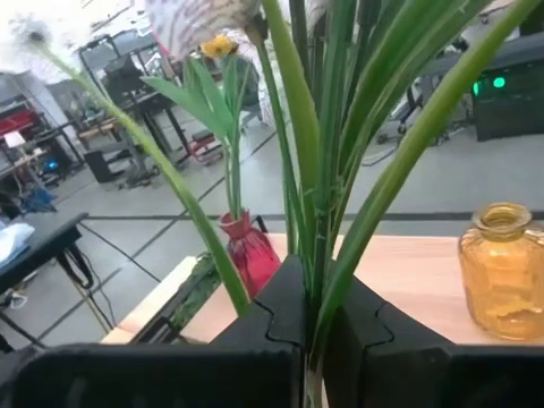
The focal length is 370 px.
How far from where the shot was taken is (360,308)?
2.82 inches

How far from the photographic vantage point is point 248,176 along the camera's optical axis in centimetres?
374.9

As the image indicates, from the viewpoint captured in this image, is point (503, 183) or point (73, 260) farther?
point (503, 183)

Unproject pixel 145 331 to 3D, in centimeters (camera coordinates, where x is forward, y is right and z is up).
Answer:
(68.4, -23.6, -23.9)

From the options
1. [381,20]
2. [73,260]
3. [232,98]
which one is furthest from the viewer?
[73,260]

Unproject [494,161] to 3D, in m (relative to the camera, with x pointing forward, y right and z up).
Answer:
(2.287, 1.393, 0.265)

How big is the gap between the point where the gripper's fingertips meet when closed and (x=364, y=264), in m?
0.323

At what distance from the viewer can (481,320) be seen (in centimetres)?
28.8

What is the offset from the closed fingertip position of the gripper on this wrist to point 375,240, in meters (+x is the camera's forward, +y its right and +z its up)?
(0.333, 0.114, -0.026)

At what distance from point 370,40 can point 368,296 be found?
0.054m

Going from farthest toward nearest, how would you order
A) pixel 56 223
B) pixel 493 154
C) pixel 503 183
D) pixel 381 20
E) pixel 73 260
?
1. pixel 493 154
2. pixel 503 183
3. pixel 73 260
4. pixel 56 223
5. pixel 381 20

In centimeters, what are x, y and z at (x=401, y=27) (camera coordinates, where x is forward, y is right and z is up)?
(7.5, 2.7, 3.6)

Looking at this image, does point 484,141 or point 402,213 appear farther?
point 484,141

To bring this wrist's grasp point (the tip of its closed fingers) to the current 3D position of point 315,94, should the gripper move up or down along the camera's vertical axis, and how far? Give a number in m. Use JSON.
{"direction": "up", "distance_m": 0.043}

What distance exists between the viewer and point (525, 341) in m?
0.269

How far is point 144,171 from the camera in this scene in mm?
4831

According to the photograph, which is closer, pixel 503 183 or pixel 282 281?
pixel 282 281

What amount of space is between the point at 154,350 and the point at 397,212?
232.7 cm

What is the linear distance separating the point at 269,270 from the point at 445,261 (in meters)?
0.182

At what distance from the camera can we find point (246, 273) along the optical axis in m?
0.398

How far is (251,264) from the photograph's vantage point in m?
0.392

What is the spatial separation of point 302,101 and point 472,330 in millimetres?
294

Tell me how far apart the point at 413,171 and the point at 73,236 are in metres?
2.187

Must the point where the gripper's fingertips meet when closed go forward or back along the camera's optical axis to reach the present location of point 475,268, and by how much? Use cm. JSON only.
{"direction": "forward", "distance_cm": 16.1}

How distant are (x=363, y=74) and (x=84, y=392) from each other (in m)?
0.073

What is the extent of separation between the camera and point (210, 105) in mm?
380

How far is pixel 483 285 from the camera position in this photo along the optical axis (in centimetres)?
27.1
